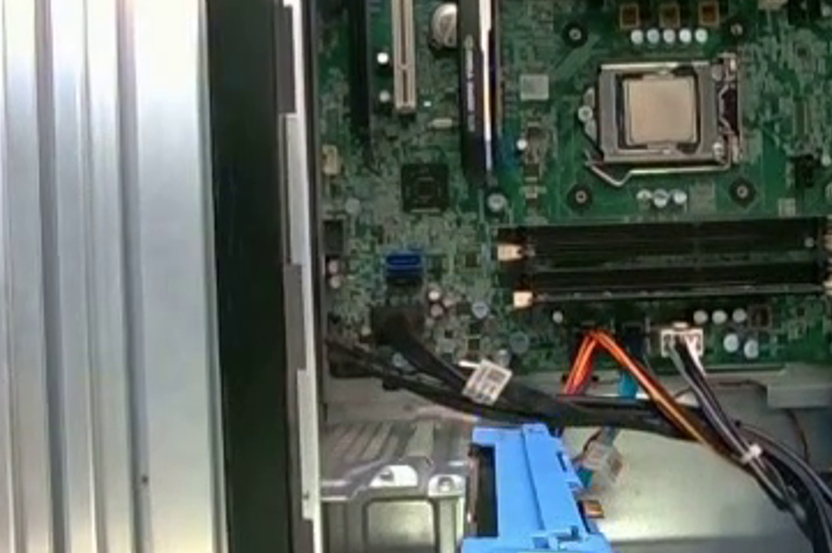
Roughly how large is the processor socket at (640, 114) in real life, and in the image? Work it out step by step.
Actual size ≈ 5.5 cm
Opposite edges: (597, 116), (719, 112)
Apparent size = sqrt((719 - 597)^2 + (116 - 112)^2) = 122 px
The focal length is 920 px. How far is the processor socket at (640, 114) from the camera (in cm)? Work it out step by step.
Depth = focal length * actual size / apparent size = 920 * 5.5 / 122 = 41.5 cm
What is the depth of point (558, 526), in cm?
16.7
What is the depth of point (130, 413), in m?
0.43
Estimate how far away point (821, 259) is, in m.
0.41
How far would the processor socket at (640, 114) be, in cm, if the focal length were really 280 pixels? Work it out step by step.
Depth = focal length * actual size / apparent size = 280 * 5.5 / 122 = 12.6 cm
